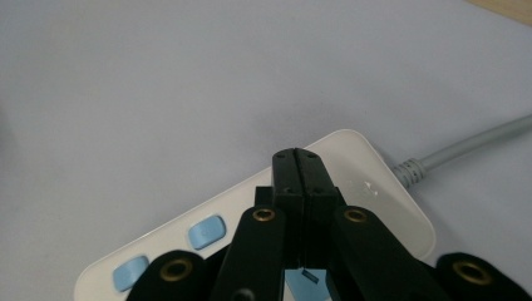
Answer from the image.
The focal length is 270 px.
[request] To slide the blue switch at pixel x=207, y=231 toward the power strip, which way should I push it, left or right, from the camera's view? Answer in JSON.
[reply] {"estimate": "right"}
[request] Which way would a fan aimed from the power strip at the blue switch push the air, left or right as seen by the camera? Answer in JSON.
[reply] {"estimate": "left"}
